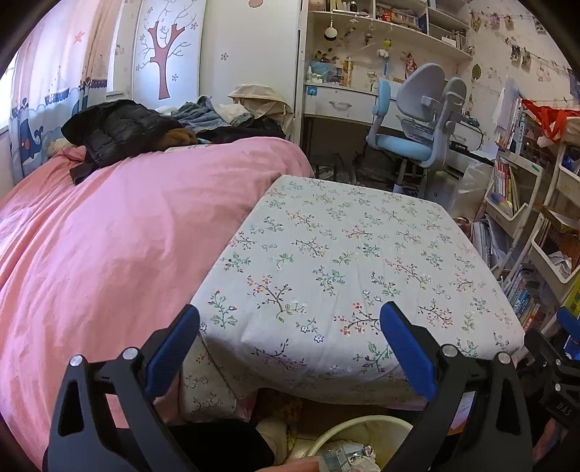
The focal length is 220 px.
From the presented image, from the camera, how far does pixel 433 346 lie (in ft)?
0.22

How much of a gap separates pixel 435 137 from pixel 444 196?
1.373 feet

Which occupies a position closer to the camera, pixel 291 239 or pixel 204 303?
pixel 204 303

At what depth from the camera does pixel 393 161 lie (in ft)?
5.35

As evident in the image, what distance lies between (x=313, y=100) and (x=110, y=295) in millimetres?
1346

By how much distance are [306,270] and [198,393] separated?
8.89 inches

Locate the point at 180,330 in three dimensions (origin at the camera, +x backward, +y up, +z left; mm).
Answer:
(-87, -39, 49)

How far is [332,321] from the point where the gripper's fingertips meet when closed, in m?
0.12

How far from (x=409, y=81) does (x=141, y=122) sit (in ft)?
3.77

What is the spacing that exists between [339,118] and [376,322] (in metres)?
1.27

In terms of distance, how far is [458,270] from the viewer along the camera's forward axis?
31.9 centimetres

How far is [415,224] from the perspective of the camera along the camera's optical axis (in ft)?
1.50

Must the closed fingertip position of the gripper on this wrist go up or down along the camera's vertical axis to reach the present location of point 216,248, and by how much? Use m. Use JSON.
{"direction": "up", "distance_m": 0.028}

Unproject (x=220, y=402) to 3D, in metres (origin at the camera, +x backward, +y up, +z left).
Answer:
(-0.251, -0.229, 0.099)

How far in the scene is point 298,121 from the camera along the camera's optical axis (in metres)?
1.13

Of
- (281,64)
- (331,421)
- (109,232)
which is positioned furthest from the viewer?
(281,64)

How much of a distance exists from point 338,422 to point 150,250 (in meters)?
0.58

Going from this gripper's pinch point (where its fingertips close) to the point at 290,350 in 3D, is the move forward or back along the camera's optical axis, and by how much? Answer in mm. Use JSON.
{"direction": "forward", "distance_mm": 78}

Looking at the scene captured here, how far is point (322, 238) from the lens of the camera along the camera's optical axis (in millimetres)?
378

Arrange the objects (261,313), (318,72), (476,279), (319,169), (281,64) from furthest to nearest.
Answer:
1. (319,169)
2. (318,72)
3. (281,64)
4. (476,279)
5. (261,313)

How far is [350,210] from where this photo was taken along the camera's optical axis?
0.48m

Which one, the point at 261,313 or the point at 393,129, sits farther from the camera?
the point at 393,129

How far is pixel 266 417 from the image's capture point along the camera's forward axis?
38.4cm

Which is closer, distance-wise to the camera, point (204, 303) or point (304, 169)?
point (204, 303)

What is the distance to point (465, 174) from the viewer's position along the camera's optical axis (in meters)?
0.81

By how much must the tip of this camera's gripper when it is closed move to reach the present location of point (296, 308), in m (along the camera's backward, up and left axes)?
(-0.118, -0.039, -0.008)

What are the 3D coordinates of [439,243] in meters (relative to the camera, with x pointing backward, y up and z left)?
(-0.394, 0.001, -0.317)
